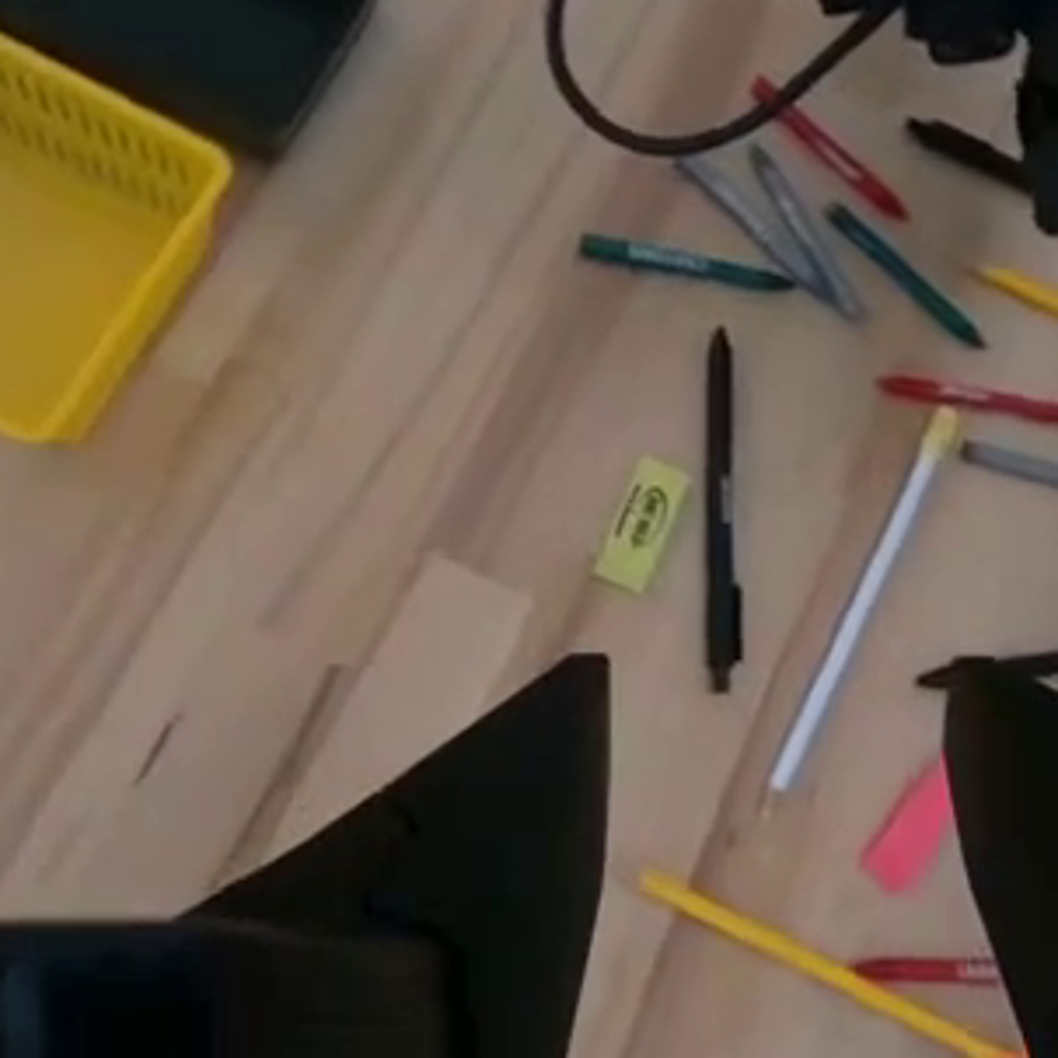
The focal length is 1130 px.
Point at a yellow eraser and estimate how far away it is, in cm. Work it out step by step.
Pixel: (654, 508)
Opposite edges: (616, 586), (669, 468)
Size in the image = √((669 − 616)² + (586 − 468)²) = 129 px
True size ≈ 5.0 cm
Distance from the camera = focal length × true size / size in the image = 1130 × 5.0 / 129 = 43.8 cm
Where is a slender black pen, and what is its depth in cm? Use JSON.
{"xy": [724, 595], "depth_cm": 42.4}
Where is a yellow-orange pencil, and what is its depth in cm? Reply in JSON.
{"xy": [661, 885], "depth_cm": 39.4}
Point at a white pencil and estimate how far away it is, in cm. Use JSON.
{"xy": [941, 438], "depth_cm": 46.5}
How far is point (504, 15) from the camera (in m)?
0.47
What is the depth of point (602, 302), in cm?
44.6
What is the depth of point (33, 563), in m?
0.37
